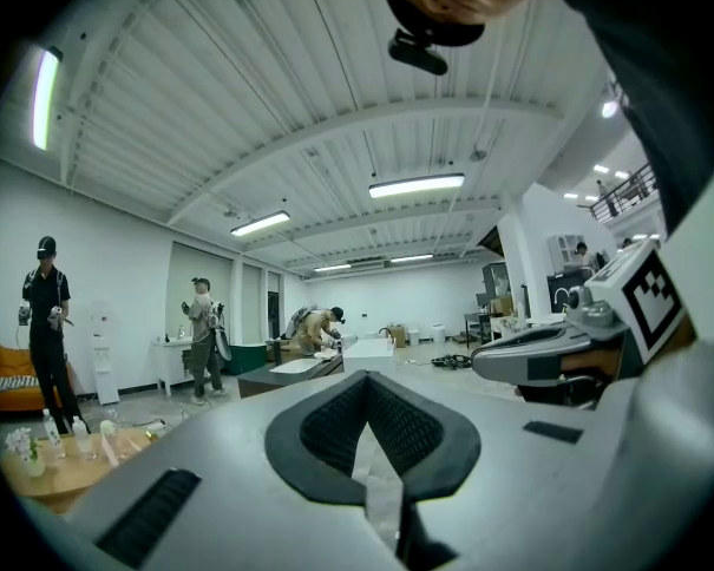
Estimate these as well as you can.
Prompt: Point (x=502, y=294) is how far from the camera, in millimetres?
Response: 3448 millimetres

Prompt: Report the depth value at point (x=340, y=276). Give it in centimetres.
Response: 519.2 centimetres

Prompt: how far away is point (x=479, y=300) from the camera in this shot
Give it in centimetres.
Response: 451.1 centimetres

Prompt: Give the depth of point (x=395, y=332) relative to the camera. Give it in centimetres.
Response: 487.3 centimetres

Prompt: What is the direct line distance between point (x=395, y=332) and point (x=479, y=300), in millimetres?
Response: 2616 millimetres

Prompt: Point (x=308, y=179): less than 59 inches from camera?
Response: no

